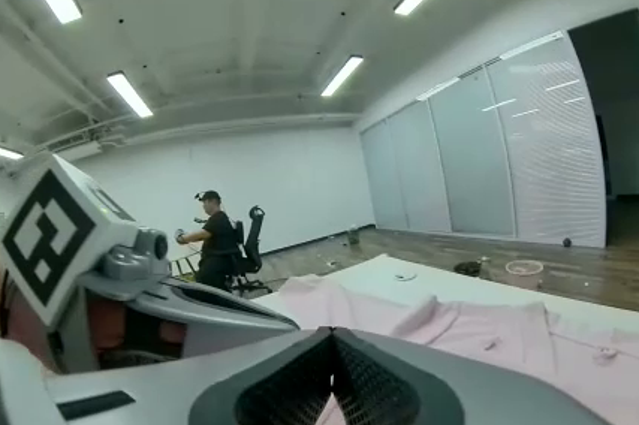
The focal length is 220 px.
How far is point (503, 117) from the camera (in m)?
2.244
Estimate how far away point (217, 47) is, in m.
2.468
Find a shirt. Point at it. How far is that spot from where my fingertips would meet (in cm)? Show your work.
Where the fingertips would meet: pixel (317, 324), depth ≈ 10.7 cm
Shirt: pixel (223, 241), depth ≈ 192.8 cm
Forward = object depth − fingertip depth = 192.8 − 10.7 = 182.1 cm
Right of the fingertips ≈ -96.9 cm
Down from the fingertips ≈ 16.2 cm
Straight-line distance = √(forward² + right² + down²) = √(182.1² + (-96.9)² + 16.2²) = 206.9 cm
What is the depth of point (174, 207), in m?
3.470
